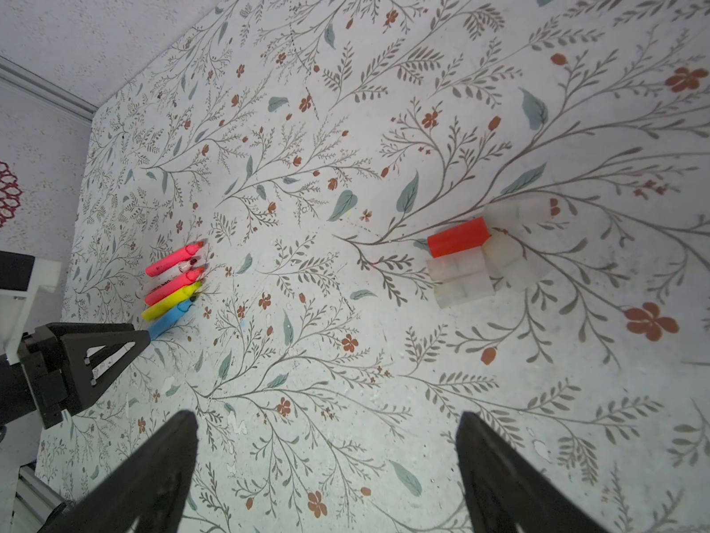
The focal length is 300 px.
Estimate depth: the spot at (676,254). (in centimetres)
It's roughly 17 cm from the lens.
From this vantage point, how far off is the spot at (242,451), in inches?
11 in from the camera.
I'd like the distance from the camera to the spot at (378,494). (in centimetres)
The spot at (378,494) sits about 22 cm away.
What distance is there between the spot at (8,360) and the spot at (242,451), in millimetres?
Close to 220 mm.
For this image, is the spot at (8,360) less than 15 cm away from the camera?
no
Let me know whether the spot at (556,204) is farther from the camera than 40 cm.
no
